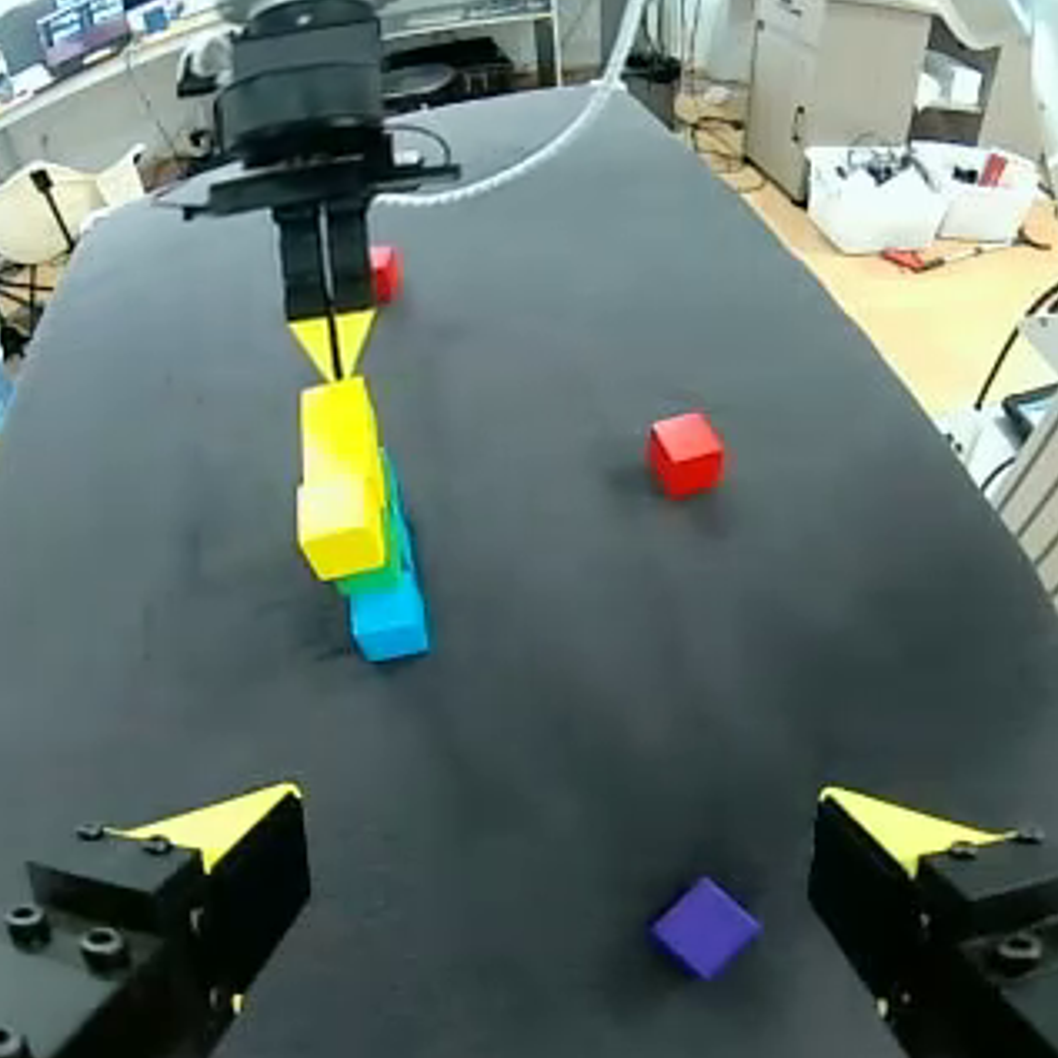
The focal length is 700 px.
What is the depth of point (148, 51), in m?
1.59
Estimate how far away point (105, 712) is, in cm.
32.2
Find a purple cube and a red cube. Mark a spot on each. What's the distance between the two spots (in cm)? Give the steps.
Purple cube: at (705, 929), depth ≈ 23.4 cm
Red cube: at (682, 442), depth ≈ 36.8 cm
Gap in the image plane ≈ 20.1 cm
Depth gap = 36.8 − 23.4 = 13.4 cm
Straight-line distance = √(gap in the image plane² + depth gap²) = √(20.1² + 13.4²) = 24.2 cm
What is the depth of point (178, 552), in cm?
37.9
